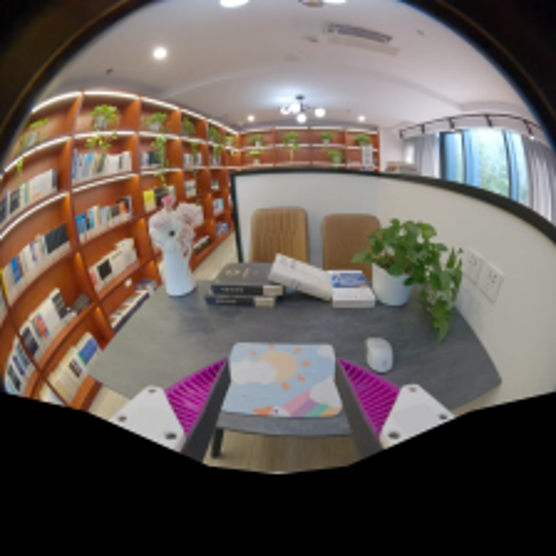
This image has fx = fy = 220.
Prompt: How far away from the viewer does the open book at (316, 279) sit in cm? Reply in plain English.
Response: Looks like 72.9 cm.

Prompt: How far from the camera would you say the grey table at (187, 328) is in cm? Reply in plain English.
Response: The depth is 59.9 cm.

Prompt: Find out if the small white mouse at (378, 353) is farther than 30 cm from the camera
Return a boolean.
Response: True

Prompt: camera to the white jug at (172, 244) distance pls
Report lengths in cm. Reply in plain English.
Response: 65.1 cm from the camera.

Prompt: What's the range from the camera to the potted green plant at (413, 261) in cm? Reply in plain English.
Response: The potted green plant at (413, 261) sits about 47.8 cm away.

